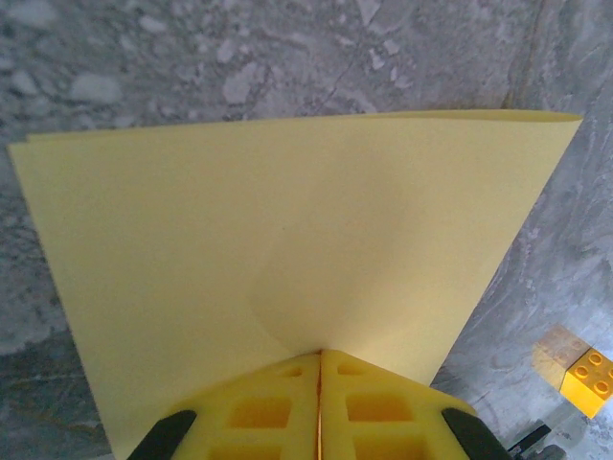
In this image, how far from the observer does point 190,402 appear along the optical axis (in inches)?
2.63

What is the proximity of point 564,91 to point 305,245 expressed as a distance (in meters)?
0.070

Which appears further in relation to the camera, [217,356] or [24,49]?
[217,356]

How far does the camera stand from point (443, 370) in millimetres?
147

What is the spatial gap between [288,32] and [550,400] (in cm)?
45.4

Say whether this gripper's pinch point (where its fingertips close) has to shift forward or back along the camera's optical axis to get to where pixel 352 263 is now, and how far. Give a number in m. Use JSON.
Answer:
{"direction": "back", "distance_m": 0.017}

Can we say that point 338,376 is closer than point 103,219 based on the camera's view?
No

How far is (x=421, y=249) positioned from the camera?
0.279 feet

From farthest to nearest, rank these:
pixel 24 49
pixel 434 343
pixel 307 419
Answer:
pixel 434 343 → pixel 307 419 → pixel 24 49

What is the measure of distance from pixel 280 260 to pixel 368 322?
37 millimetres

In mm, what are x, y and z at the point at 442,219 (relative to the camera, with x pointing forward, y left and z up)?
(83, -29, 2)

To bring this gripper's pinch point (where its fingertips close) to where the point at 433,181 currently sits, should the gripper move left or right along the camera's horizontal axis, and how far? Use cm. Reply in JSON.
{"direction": "right", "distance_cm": 2.3}

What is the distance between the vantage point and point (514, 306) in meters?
0.149

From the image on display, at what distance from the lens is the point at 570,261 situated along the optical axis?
156mm

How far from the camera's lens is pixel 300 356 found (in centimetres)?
8.4

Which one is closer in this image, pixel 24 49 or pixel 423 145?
pixel 24 49

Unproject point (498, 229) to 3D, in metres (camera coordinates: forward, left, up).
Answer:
(0.099, -0.050, 0.000)

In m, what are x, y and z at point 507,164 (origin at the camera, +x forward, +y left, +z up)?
(0.084, -0.044, 0.015)

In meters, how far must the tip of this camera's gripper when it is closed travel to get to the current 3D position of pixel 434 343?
0.047

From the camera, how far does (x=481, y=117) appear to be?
7.1 cm

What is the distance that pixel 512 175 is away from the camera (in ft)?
0.287

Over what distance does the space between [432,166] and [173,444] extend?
63mm

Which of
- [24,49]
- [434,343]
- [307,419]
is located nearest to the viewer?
[24,49]

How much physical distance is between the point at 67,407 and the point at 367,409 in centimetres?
5.1

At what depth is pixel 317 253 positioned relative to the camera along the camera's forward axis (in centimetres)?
6.9

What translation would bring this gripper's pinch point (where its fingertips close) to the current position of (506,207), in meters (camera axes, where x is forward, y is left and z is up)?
(0.001, -0.048, 0.041)

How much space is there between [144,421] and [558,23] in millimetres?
108
